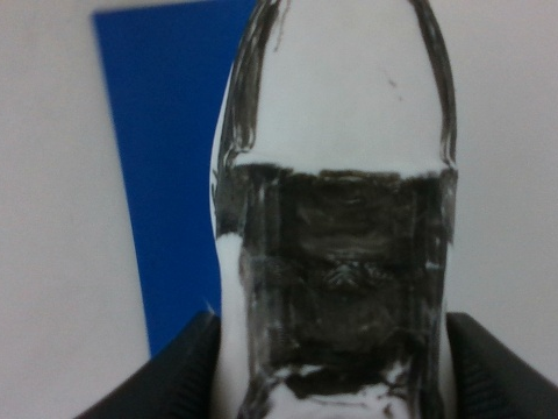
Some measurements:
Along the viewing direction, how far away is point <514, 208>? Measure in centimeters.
22
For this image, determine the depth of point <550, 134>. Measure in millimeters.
211
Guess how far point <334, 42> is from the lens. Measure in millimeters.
101
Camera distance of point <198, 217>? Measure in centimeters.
19
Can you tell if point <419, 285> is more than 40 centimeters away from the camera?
No.
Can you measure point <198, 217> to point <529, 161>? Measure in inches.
5
